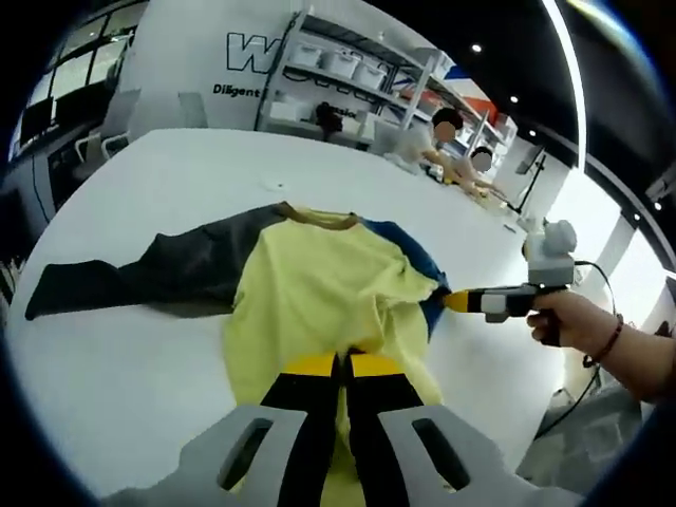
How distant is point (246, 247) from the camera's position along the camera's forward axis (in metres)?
0.246

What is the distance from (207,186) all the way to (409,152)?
1414mm

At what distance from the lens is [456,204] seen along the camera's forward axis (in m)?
0.873

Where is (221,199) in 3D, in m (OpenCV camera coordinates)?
(-0.198, -0.088, 0.318)

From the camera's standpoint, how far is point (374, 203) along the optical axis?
1.662 ft

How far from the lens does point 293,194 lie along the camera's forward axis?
0.406 m

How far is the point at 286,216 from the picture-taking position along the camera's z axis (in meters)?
0.328

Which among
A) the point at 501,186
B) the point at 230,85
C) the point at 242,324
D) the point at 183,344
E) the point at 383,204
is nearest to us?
the point at 183,344

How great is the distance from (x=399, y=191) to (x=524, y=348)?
55.7 centimetres

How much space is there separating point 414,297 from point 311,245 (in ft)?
0.486

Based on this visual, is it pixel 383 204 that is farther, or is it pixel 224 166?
pixel 383 204

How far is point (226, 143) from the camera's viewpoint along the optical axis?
0.573 meters

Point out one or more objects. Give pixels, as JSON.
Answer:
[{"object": "white table", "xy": [95, 359]}]

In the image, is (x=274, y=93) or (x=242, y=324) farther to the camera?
(x=274, y=93)

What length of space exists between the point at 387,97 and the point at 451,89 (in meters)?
1.090

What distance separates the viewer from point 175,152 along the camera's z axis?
1.396 ft

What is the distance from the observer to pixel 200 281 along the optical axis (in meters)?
0.181

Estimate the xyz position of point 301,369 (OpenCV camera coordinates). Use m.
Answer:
(-0.018, 0.050, 0.088)
